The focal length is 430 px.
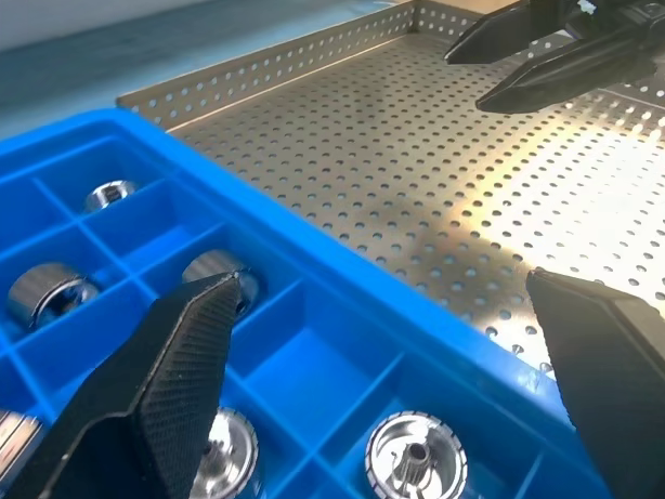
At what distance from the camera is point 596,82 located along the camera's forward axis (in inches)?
7.87

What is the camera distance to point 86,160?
10.08 inches

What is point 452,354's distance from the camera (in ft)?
0.484

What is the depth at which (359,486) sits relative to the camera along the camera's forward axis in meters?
0.158

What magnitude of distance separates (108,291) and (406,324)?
12.9 cm

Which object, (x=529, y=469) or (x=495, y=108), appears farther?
(x=495, y=108)

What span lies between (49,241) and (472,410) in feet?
0.689

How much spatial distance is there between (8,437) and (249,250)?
0.116 metres

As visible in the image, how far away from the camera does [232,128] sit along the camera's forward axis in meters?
0.374

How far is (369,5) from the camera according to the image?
0.623 metres

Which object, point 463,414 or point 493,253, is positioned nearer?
point 463,414

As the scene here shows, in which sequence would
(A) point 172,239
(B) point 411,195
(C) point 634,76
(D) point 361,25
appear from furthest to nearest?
(D) point 361,25
(B) point 411,195
(A) point 172,239
(C) point 634,76

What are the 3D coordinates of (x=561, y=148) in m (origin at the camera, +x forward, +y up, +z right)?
(0.355, 0.086, 0.195)

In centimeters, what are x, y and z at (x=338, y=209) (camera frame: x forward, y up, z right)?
(29.4, 2.7, 0.4)

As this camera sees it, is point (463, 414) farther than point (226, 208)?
No

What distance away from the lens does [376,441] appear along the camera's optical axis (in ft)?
0.505

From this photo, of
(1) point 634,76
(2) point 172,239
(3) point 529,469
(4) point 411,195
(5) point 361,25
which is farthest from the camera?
(5) point 361,25

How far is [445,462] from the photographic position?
0.150 meters

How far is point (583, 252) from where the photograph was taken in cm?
26.7

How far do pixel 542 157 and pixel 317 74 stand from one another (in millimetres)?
247

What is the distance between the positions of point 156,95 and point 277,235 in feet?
0.772

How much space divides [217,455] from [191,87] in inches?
12.57

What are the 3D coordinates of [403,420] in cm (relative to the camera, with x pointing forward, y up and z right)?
(15.9, -6.5, 2.7)
